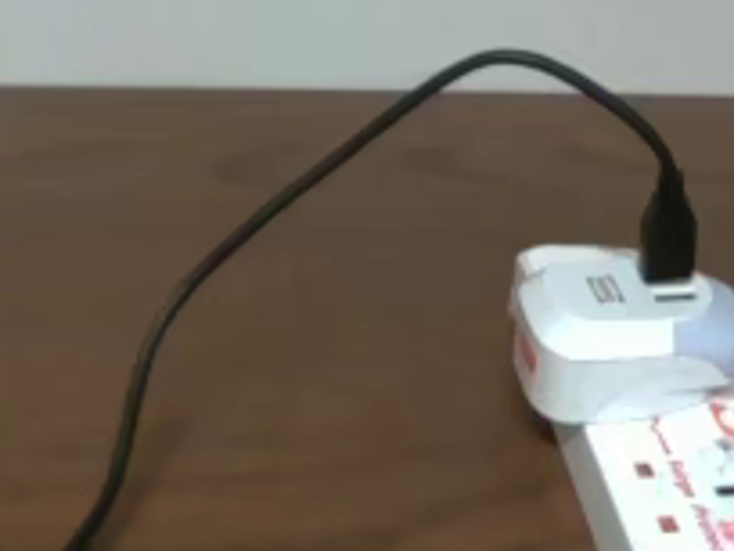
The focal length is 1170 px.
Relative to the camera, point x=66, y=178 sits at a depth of 53.3 cm.
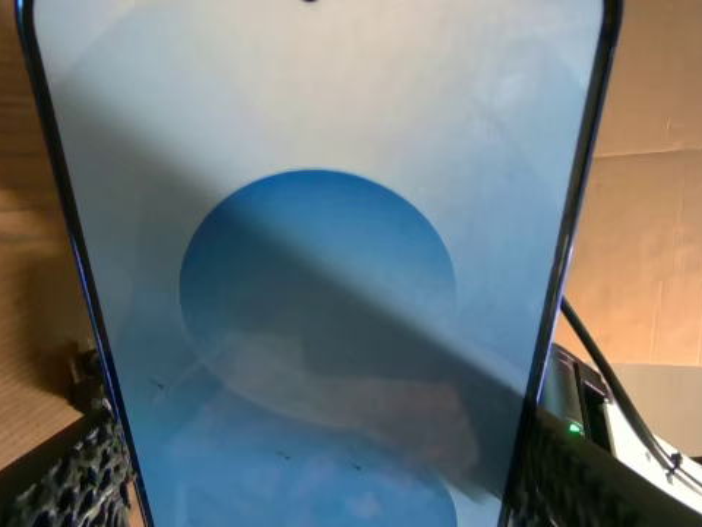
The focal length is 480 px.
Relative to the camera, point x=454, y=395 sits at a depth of 8.5 cm.
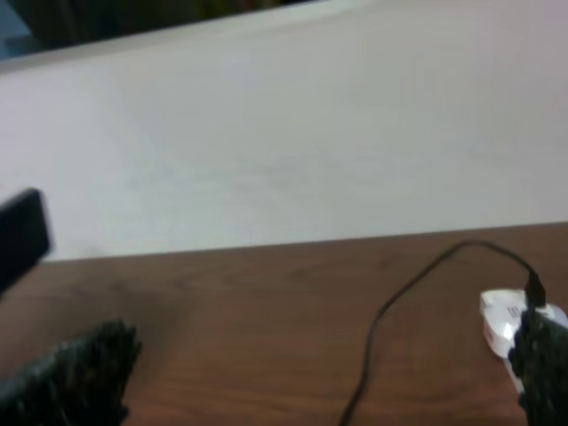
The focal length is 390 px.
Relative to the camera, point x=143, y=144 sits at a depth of 66.9 cm.
